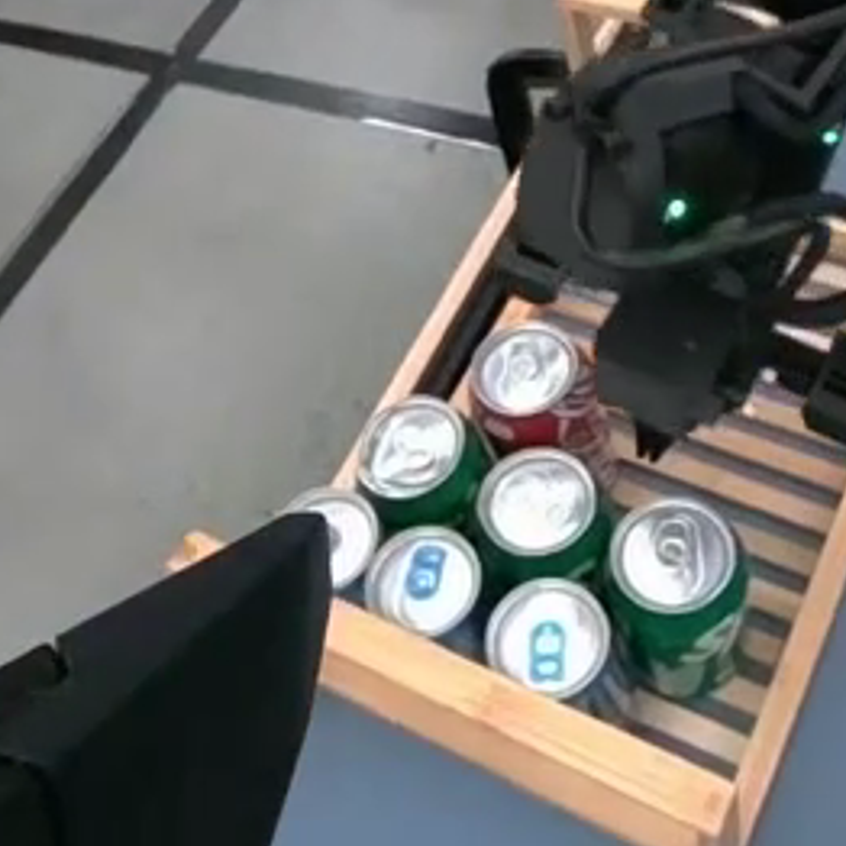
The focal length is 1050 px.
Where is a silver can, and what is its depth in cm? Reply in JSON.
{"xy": [550, 644], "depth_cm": 43.1}
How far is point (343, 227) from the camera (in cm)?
187.0
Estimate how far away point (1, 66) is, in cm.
229.9
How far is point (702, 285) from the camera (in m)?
0.404
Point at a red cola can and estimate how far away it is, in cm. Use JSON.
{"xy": [534, 372], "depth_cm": 51.7}
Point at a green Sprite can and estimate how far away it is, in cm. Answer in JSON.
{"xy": [421, 447], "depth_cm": 49.7}
